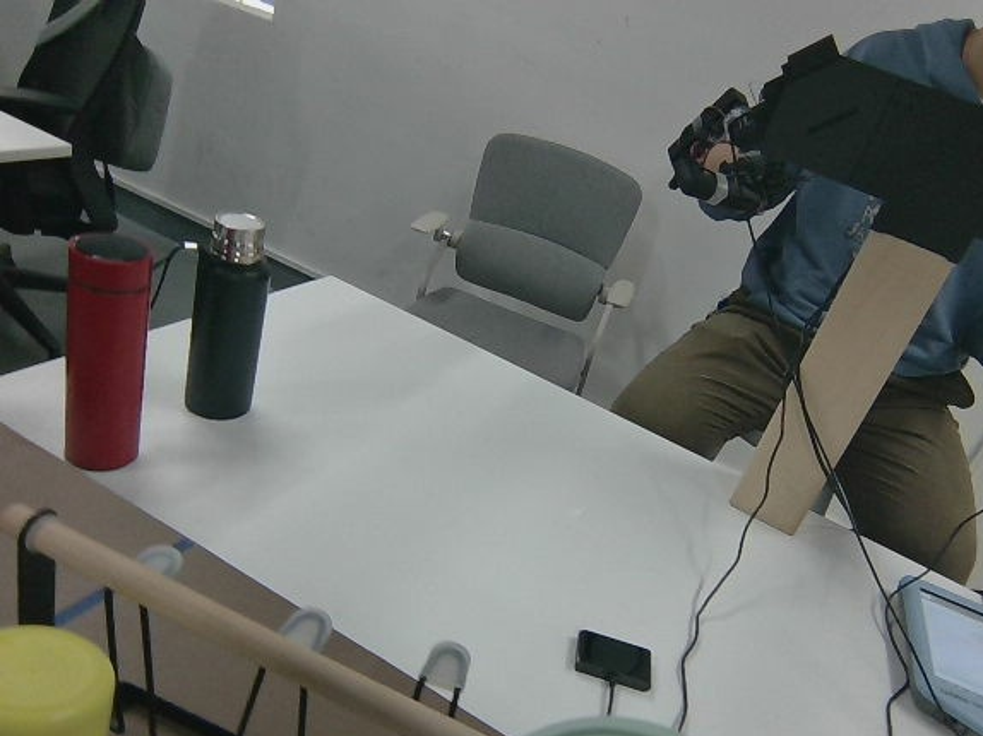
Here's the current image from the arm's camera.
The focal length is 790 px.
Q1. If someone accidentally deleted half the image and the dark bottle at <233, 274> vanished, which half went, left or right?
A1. left

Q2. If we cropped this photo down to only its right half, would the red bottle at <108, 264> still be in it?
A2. no

